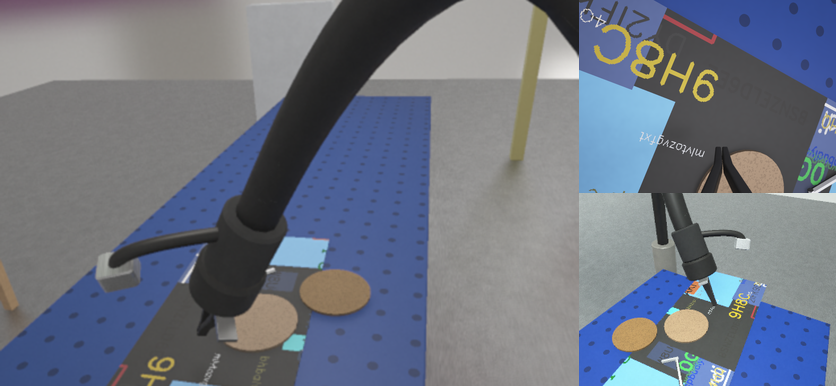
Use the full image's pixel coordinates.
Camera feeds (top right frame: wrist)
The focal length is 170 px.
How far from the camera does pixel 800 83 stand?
7.87 inches

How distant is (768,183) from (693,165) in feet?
0.293

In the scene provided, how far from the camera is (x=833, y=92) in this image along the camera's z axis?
22.1 cm

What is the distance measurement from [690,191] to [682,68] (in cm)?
11.8

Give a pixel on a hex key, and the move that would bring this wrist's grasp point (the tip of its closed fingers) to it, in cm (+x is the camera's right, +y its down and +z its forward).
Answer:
(822,184), offset (13.3, 6.6, 7.8)

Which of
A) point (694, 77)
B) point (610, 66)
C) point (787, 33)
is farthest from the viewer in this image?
point (787, 33)

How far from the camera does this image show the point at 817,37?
0.676 feet

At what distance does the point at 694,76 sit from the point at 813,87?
148 mm

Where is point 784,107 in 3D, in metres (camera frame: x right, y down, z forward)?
(0.087, 0.012, 0.195)

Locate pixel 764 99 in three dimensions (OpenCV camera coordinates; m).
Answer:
(0.061, 0.003, 0.186)

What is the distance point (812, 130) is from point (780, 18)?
137mm

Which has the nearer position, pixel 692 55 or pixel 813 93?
pixel 692 55

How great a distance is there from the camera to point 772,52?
188mm

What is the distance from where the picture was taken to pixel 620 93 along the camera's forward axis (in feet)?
0.467

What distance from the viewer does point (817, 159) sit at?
21.7 centimetres

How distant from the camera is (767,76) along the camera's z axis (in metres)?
0.186

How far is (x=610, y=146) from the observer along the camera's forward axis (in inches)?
5.63

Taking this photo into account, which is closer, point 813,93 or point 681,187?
point 681,187
